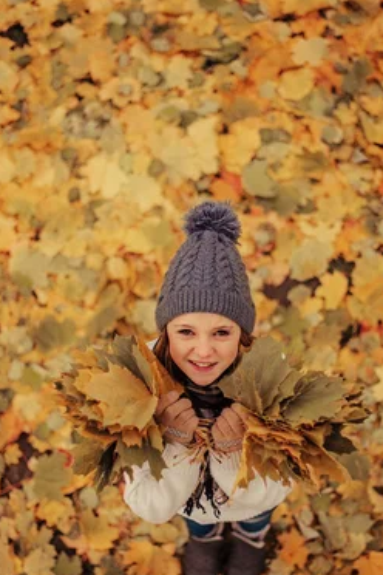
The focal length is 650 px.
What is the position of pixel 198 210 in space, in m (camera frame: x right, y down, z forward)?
(0.02, -0.20, 1.71)

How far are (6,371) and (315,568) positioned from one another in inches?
59.1

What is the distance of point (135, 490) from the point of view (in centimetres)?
165

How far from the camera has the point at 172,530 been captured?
2.56 meters

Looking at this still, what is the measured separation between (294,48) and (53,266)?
1.51 meters

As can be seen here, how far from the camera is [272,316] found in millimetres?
2797

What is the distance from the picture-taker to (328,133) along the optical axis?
9.84ft

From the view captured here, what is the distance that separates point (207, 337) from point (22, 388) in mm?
1380

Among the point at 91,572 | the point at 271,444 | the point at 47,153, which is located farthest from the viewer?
the point at 47,153

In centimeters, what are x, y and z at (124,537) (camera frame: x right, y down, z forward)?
(-27, 100, 254)

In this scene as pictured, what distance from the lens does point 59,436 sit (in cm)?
267

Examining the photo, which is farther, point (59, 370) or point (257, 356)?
point (59, 370)

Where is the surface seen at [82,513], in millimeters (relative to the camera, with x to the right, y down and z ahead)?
(-440, 914, 2567)

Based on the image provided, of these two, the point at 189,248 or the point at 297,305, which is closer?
the point at 189,248

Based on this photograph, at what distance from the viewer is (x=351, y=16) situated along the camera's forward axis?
10.3ft

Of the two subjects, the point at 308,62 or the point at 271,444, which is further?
the point at 308,62

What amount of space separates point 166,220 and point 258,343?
4.92 ft

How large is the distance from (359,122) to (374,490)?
1631 mm

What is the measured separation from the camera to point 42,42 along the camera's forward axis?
10.6 feet

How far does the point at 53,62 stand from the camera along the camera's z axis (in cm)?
320

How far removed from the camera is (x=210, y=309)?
161 centimetres

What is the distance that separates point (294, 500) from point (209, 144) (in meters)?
1.60

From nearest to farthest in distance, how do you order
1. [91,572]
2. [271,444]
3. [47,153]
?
[271,444]
[91,572]
[47,153]
